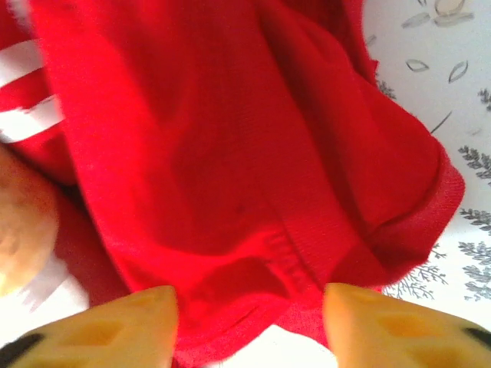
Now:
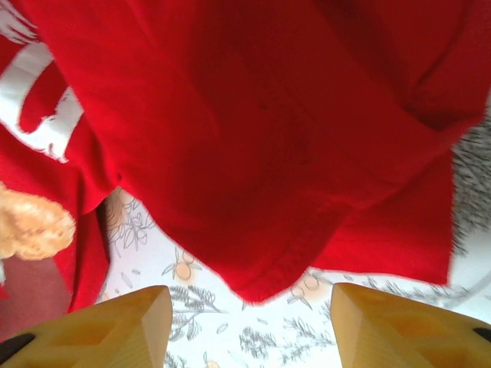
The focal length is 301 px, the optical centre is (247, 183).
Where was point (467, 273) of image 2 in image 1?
hidden
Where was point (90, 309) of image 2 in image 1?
on the gripper
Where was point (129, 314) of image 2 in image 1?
on the gripper
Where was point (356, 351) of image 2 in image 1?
on the gripper
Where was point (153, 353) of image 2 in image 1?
on the gripper
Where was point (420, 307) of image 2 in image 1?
on the gripper
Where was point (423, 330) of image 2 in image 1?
on the gripper
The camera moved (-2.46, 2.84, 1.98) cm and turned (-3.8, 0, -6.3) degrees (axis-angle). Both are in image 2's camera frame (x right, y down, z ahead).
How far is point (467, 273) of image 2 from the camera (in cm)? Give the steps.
Same point in image 1: hidden, so can't triangulate
Depth ≈ 10.4 cm
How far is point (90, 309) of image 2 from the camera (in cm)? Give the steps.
Same point in image 1: it moves with the camera, so can't triangulate
Depth ≈ 7.4 cm
